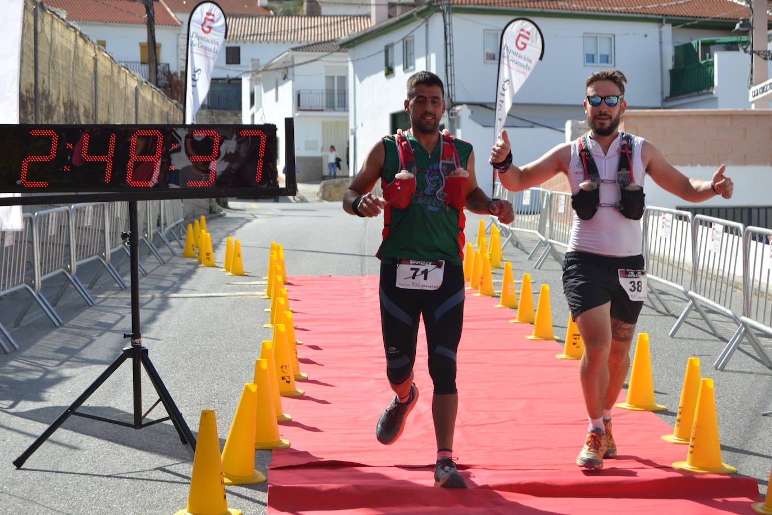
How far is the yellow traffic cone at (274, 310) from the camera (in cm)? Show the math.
Edges: (284, 288), (264, 327)
True size ≈ 40.9 cm
Size in the image = √((284 − 264)² + (327 − 288)²) = 44 px
Focal length ≈ 920 px
Depth = focal length × true size / size in the image = 920 × 40.9 / 44 = 855.2 cm
